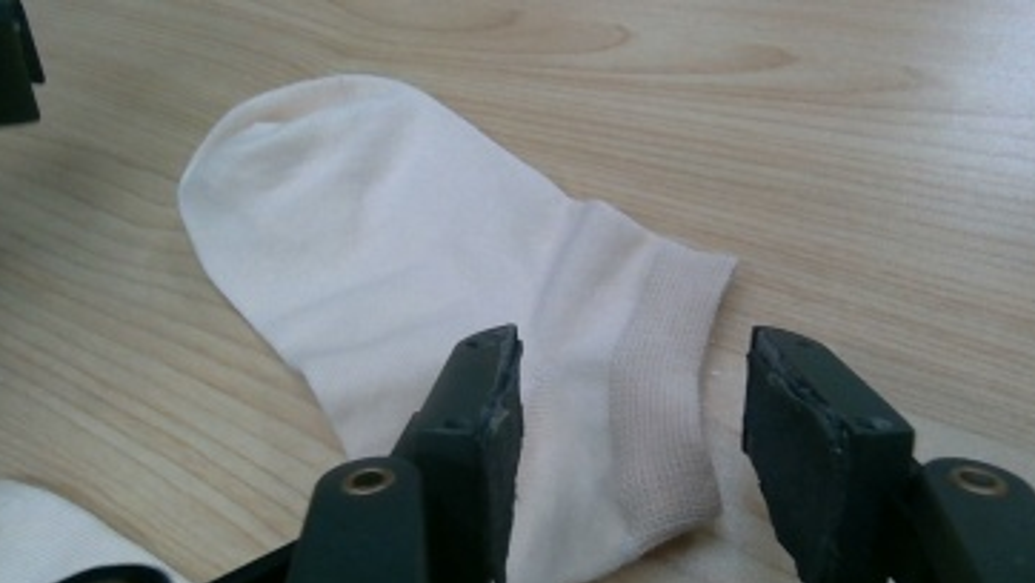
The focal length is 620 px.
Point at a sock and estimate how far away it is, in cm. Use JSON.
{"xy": [387, 238], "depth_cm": 16.6}
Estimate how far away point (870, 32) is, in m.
0.17
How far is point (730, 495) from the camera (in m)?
0.11
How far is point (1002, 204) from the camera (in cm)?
13.9
